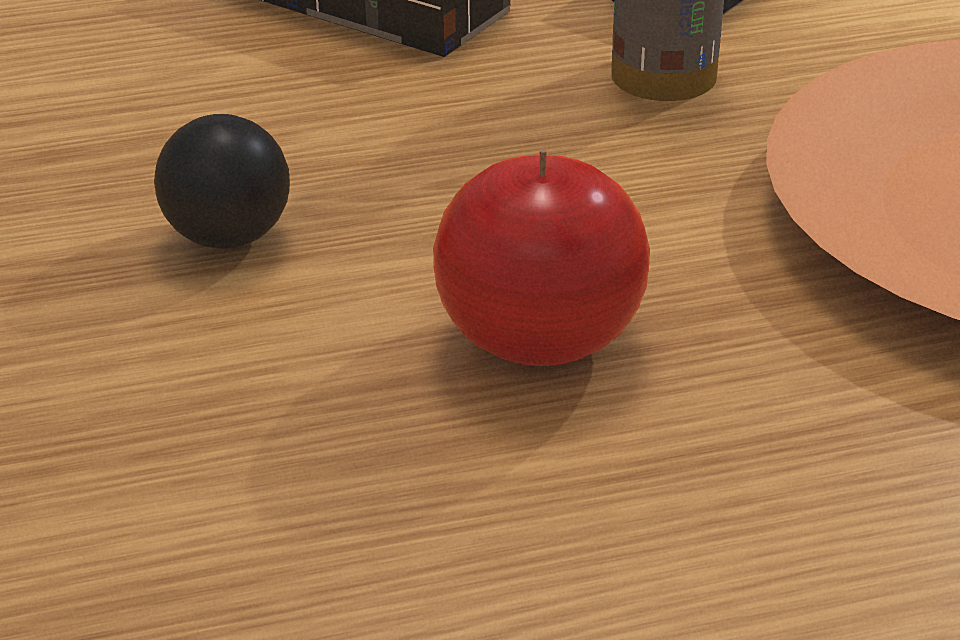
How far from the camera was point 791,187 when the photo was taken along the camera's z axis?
69.2cm

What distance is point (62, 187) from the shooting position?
736mm

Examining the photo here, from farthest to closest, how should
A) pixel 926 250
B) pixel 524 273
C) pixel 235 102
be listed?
pixel 235 102 → pixel 926 250 → pixel 524 273

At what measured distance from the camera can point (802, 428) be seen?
1.963 ft

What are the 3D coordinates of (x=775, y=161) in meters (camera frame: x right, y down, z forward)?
(0.129, -0.069, 0.705)

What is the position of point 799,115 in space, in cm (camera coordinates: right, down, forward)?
(14.6, -9.4, 74.0)

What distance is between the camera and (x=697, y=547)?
21.63 inches

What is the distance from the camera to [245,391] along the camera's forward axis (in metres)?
0.618

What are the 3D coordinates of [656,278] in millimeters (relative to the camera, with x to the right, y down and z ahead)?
(74, -17, 675)

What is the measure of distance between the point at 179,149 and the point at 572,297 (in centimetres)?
18.7

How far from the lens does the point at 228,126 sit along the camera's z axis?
667 millimetres

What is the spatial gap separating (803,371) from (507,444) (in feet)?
0.401

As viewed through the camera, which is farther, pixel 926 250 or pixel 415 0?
pixel 415 0

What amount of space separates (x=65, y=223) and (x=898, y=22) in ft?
1.466

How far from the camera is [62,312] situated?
0.660m

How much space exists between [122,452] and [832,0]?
0.489 meters

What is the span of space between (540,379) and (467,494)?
0.229 feet

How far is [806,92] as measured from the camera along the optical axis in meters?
0.754

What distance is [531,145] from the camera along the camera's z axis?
30.02 inches

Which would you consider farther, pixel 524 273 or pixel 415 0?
pixel 415 0

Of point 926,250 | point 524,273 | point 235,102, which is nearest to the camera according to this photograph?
point 524,273

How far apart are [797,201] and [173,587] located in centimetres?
31.0
